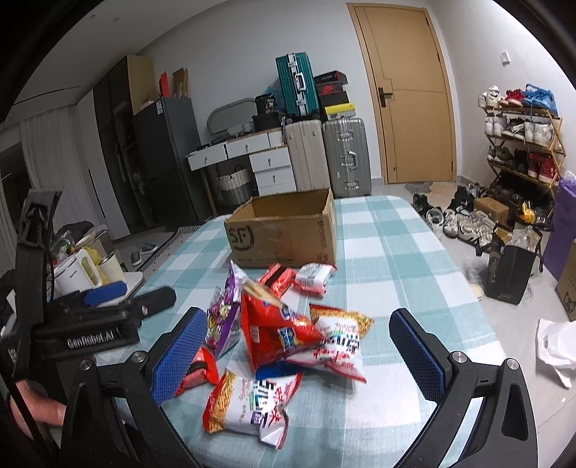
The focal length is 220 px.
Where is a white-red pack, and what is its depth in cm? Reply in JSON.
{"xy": [315, 275], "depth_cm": 37.2}
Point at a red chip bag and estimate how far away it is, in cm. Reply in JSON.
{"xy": [274, 328], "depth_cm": 22.2}
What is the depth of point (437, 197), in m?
2.14
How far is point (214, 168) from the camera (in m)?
2.32
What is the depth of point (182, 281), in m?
0.49
